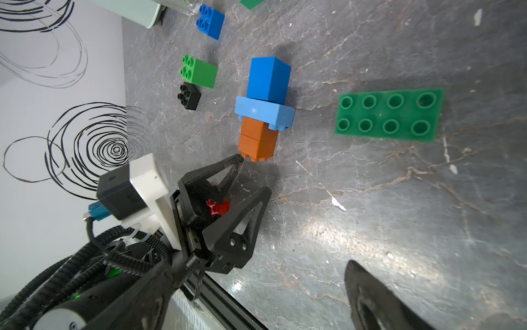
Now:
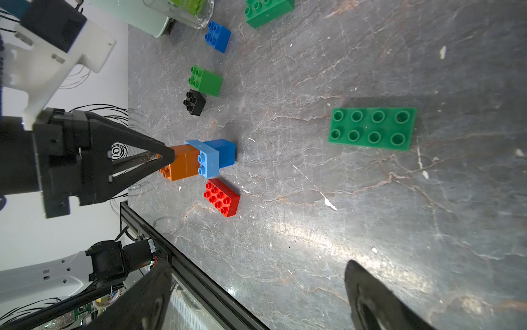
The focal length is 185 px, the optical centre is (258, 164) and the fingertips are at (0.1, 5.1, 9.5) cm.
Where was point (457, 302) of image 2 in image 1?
[492, 319]
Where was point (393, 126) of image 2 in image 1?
[414, 112]
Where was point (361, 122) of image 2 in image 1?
[374, 109]
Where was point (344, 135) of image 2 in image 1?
[353, 126]
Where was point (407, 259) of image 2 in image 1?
[430, 267]
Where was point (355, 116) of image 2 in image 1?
[367, 102]
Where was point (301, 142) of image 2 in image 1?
[304, 134]
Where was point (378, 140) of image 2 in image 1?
[395, 130]
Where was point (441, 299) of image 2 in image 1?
[472, 315]
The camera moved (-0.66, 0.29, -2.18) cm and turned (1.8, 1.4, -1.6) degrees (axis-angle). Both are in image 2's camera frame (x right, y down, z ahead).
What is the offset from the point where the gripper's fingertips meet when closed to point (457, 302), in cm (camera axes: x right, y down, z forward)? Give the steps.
In image 1: (492, 319)
Lens distortion: small
Without the rotation = (492, 319) rotated by (-1.8, -1.4, 1.6) degrees = (482, 331)
Shift in y = 331 - 302 = 29 px
Pixels from centre = 331 - 164 = 167 px
Depth = (focal length * move down - pixels from centre * move ahead) / shift = (185 * 0.29 - 167 * (-2.18)) / 29 = (53.65 - (-364.06)) / 29 = 417.71 / 29 = 14.4 cm
Right of the camera ~ 15.6 cm
Down from the camera ~ 10.0 cm
From the fingertips = (right, down, depth) - fingertips = (15.6, 10.0, 14.4) - (0.1, 5.1, 9.5) = (15.5, 4.9, 4.9) cm
Is that point where the fingertips would close? no
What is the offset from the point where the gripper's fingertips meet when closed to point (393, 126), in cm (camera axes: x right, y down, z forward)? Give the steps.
In image 1: (414, 112)
Lens distortion: small
Without the rotation = (414, 112) rotated by (-1.8, -1.4, 1.6) degrees = (407, 123)
Shift in x = 407 - 393 = 14 px
Pixels from centre = 407 - 258 = 149 px
Depth = (focal length * move right - pixels from centre * move ahead) / shift = (185 * (-0.66) - 149 * (-2.18)) / 14 = (-122.1 - (-324.82)) / 14 = 202.72 / 14 = 14.5 cm
Right of the camera ~ 10.7 cm
Down from the camera ~ -2.8 cm
From the fingertips = (right, down, depth) - fingertips = (10.7, -2.8, 14.5) - (0.1, 5.1, 9.5) = (10.6, -7.9, 5.0) cm
Is that point where the fingertips would close? no
